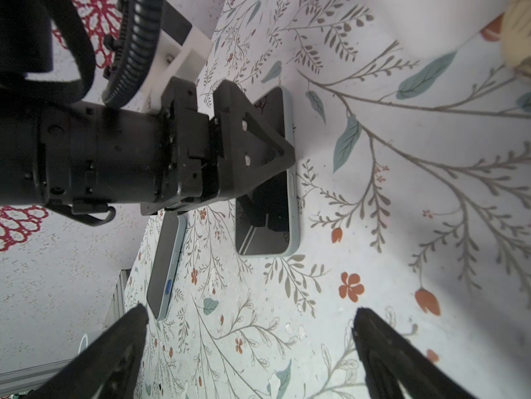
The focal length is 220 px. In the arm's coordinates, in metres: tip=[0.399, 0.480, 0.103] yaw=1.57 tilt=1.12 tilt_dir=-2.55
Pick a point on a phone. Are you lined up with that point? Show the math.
Phone: pixel (266, 220)
Spot straight below the gripper: (344, 312)
Error right in the image: about -0.056 m
Error up in the image: about 0.065 m
Image right, in the arm's axes = (cos(yaw), sin(yaw)) = (cos(1.57), sin(1.57)) = (0.001, 1.000)
Image up, in the arm's axes = (-sin(yaw), cos(yaw)) = (-1.000, 0.001)
Move = error right * image right + error up * image up = -0.056 * (0.001, 1.000) + 0.065 * (-1.000, 0.001) = (-0.065, -0.056) m
New position = tip + move = (0.399, 0.480) + (-0.065, -0.056) = (0.334, 0.424) m
Distance to move = sqrt((-0.065)^2 + (-0.056)^2) = 0.086 m
Lined up (within 0.02 m)? 0.086 >= 0.02, so no
